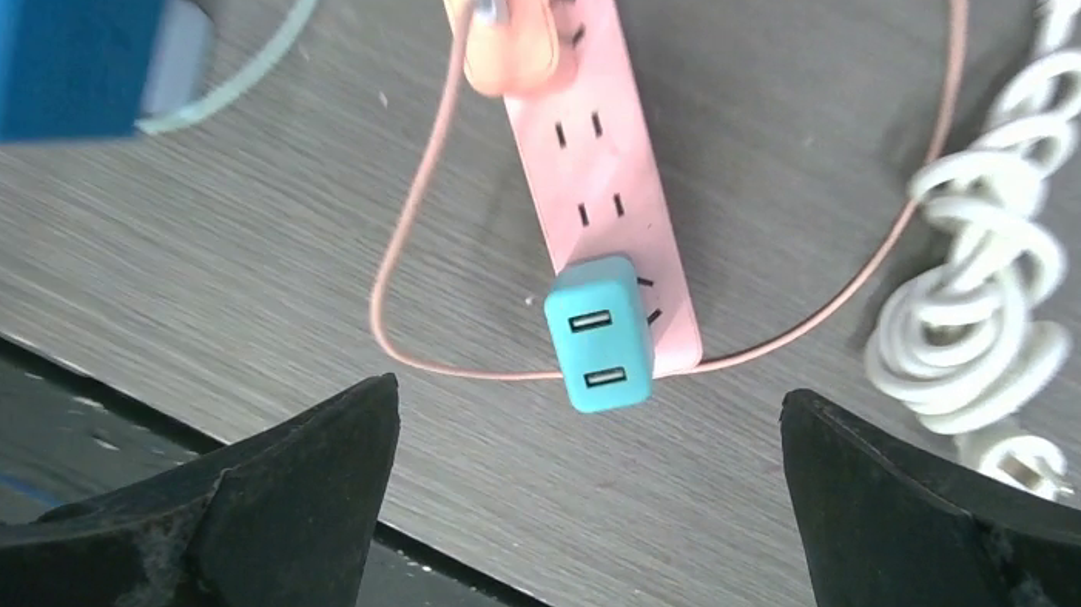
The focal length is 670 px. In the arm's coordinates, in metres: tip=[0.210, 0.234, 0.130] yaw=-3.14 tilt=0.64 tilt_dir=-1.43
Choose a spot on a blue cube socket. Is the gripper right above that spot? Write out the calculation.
Blue cube socket: pixel (594, 313)
Going straight down, the gripper lands at: (606, 340)
Gap right in the image ≈ -0.003 m
Gap up in the image ≈ 0.007 m
Image right, in the arm's axes = (cos(yaw), sin(yaw)) = (cos(-3.14), sin(-3.14)) = (-1.000, -0.002)
Image up, in the arm's axes = (-sin(yaw), cos(yaw)) = (0.002, -1.000)
Move = gap right * image right + gap up * image up = -0.003 * (-1.000, -0.002) + 0.007 * (0.002, -1.000) = (0.003, -0.007) m
Goal = tip + move = (0.210, 0.234) + (0.003, -0.007) = (0.213, 0.227) m
Distance to move = sqrt(0.003^2 + (-0.007)^2) = 0.008 m
Lined up (within 0.02 m)? 0.008 < 0.02, so yes
